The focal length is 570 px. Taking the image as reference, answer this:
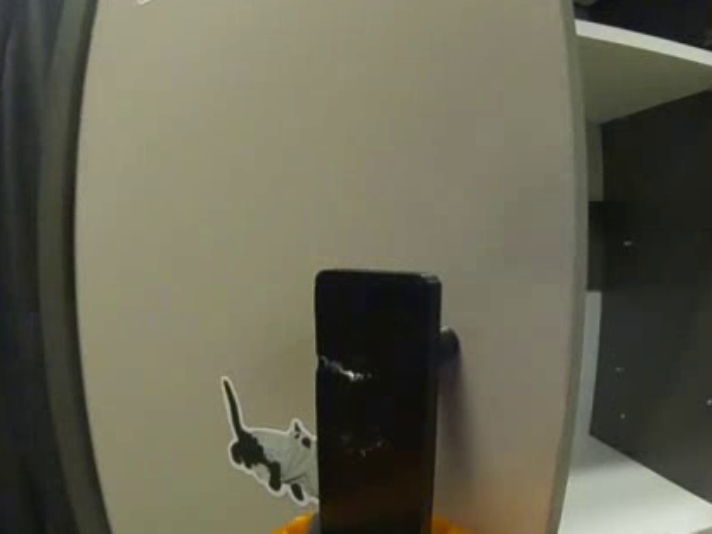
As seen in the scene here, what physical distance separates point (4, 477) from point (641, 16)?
1209mm

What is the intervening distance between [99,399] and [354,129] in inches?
8.13

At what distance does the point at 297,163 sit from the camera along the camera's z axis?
0.548 ft

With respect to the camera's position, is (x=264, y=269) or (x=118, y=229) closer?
(x=264, y=269)

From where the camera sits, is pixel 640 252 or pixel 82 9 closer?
pixel 82 9

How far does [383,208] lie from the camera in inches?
5.93

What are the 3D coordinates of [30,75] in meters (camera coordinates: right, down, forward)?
(-0.586, -0.394, 0.820)

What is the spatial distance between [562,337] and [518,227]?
3.1 centimetres

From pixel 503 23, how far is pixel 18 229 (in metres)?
0.924

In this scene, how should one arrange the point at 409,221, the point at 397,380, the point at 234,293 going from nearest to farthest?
the point at 397,380 < the point at 409,221 < the point at 234,293

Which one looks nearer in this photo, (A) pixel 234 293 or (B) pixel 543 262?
(B) pixel 543 262

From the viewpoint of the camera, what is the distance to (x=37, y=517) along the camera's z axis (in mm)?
803

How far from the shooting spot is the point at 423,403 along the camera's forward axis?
0.106 metres

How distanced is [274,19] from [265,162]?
5.8cm

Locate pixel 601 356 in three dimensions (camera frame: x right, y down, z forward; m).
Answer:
(0.303, 0.124, 0.627)

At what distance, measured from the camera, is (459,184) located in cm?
13.8

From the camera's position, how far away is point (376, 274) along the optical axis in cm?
10.9

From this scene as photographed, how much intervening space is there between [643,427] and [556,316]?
52.5 cm

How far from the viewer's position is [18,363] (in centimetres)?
82.1

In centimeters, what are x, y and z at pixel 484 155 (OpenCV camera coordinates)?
(3.2, -3.2, 13.4)

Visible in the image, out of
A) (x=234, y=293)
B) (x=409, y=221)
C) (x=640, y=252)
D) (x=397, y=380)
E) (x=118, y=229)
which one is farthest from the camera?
(x=640, y=252)

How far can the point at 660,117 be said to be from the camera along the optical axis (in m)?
0.502

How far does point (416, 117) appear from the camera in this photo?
14.4cm
